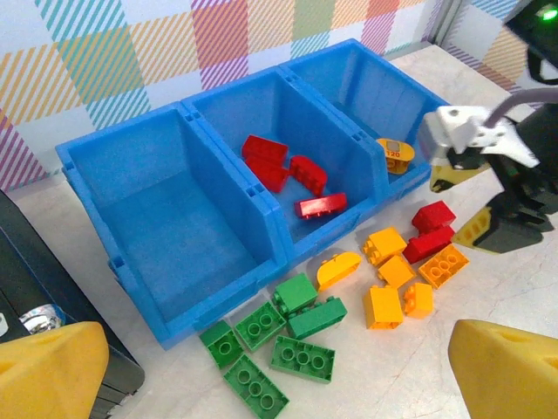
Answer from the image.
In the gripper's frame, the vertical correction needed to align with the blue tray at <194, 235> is 0.153 meters down.
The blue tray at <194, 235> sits 0.371 meters from the gripper's fingertips.
